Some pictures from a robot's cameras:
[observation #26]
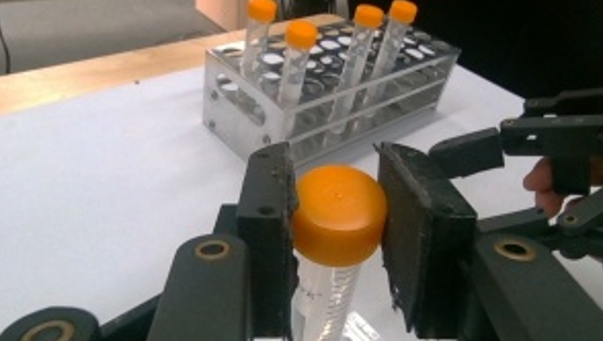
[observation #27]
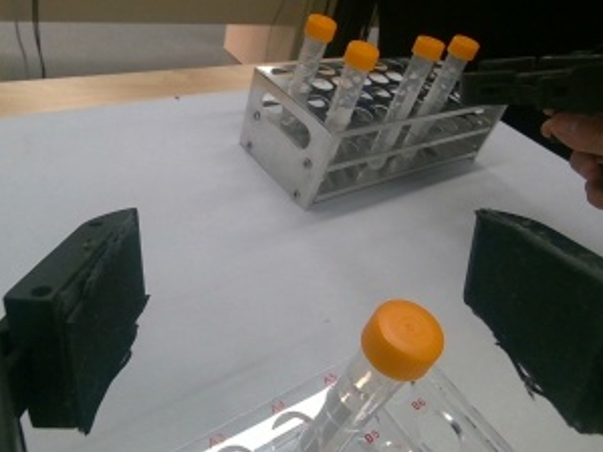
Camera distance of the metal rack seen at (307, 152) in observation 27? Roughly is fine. around 33 cm
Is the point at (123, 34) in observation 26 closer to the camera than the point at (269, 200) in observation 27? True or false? false
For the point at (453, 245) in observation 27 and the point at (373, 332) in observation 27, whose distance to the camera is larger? the point at (453, 245) in observation 27
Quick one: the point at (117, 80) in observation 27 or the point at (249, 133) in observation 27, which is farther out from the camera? the point at (117, 80) in observation 27
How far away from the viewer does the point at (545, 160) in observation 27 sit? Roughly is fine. around 54 cm
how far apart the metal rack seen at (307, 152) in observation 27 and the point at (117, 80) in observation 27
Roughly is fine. around 28 cm
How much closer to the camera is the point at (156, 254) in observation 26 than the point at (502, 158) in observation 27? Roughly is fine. 22 cm
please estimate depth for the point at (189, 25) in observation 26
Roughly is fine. around 221 cm
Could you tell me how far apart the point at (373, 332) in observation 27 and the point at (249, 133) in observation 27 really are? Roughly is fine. around 29 cm
